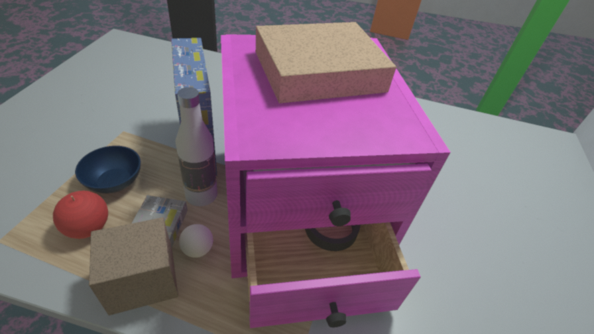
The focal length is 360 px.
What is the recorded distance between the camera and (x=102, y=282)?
0.462 metres

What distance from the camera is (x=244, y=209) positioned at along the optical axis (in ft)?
1.667

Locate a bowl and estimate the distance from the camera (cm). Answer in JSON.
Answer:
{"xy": [109, 169], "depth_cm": 71.0}

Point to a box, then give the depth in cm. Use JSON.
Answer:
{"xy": [132, 266], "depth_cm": 48.0}

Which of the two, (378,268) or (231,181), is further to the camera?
(378,268)

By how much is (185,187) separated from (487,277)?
1.825 ft

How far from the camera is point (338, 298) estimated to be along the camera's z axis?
490mm

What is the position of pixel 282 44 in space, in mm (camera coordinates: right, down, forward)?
(-21, -170, 505)

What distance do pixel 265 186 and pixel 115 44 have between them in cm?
88.3

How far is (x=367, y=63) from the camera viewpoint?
1.618 feet

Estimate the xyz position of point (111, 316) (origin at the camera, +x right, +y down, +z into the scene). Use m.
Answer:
(-0.268, 0.216, 0.525)

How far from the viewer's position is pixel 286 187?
1.393 feet

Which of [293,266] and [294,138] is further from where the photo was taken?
[293,266]

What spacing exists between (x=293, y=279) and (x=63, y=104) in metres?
0.681

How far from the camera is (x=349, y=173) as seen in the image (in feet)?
1.398

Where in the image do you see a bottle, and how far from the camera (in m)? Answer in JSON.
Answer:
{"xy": [195, 151], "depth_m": 0.579}

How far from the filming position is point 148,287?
1.664 feet

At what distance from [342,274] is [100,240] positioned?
1.193 ft

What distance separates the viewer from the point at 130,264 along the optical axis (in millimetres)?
482

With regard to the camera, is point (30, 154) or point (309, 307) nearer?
point (309, 307)

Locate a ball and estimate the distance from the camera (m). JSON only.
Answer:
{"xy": [195, 240], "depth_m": 0.569}
